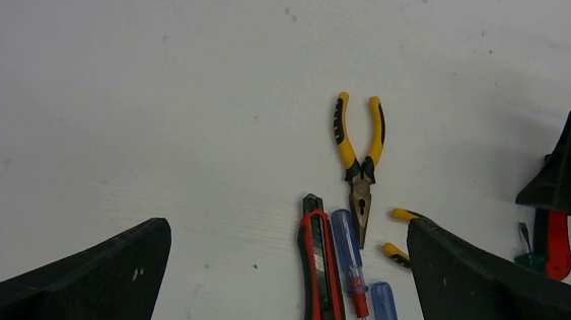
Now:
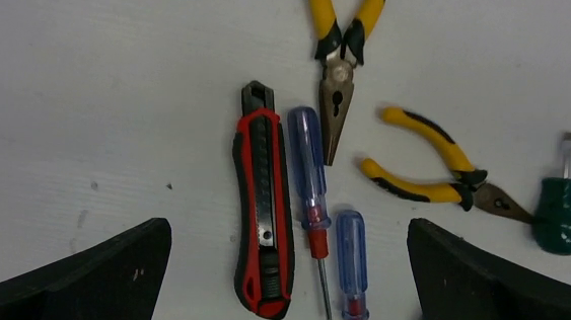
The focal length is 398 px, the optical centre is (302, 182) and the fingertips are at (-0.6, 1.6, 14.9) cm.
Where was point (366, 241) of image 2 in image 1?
[395, 303]
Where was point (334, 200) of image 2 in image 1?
[368, 275]
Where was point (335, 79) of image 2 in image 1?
[359, 191]
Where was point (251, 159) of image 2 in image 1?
[311, 242]
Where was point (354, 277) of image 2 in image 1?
out of view
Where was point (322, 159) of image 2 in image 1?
[357, 243]
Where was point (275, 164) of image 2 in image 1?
[327, 247]
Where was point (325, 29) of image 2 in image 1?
[349, 163]
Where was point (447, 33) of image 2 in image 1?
[424, 164]
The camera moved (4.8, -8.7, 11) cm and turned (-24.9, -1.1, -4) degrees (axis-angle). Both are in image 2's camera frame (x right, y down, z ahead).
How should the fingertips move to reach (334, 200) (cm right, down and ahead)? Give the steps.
In image 1: (368, 275)
Lens distortion: small
Without the rotation = (368, 275) rotated by (24.9, 1.1, 4) degrees = (375, 104)
Parallax in y = 104 − 200 = -96 px
Pixels from centre = 104 − 182 = -78 px
Depth = (focal length × move down − pixels from centre × move ahead) ÷ parallax = (398 × (-8.7) − (-78) × 11) ÷ (-96) = (-3462.6 − (-858)) ÷ (-96) = -2604.6 ÷ (-96) = 27.1 cm
Right of the camera = (x − centre x) × depth ÷ focal length = (334 − 302) × 27.1 ÷ 398 = 2.2 cm
Down from the camera = (y − centre y) × depth ÷ focal length = (200 − 182) × 27.1 ÷ 398 = 1.2 cm
Offset = (right, down, depth) − fingertips = (2.2, 1.2, 27.1) − (-0.6, 1.6, 14.9) = (2.8, -0.4, 12.2) cm
Between the fingers? no
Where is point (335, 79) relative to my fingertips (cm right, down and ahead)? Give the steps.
In image 1: (359, 191)
Lens distortion: small
Without the rotation = (359, 191) rotated by (24.9, 1.1, 4) degrees = (378, 13)
Parallax in y = 13 − 79 = -66 px
Pixels from centre = 13 − 182 = -169 px
Depth = (focal length × move down − pixels from centre × move ahead) ÷ parallax = (398 × (-8.7) − (-169) × 11) ÷ (-66) = (-3462.6 − (-1859)) ÷ (-66) = -1603.6 ÷ (-66) = 24.3 cm
Right of the camera = (x − centre x) × depth ÷ focal length = (335 − 302) × 24.3 ÷ 398 = 2.0 cm
Down from the camera = (y − centre y) × depth ÷ focal length = (79 − 182) × 24.3 ÷ 398 = -6.3 cm
Offset = (right, down, depth) − fingertips = (2.0, -6.3, 24.3) − (-0.6, 1.6, 14.9) = (2.6, -7.9, 9.4) cm
Between the fingers? no
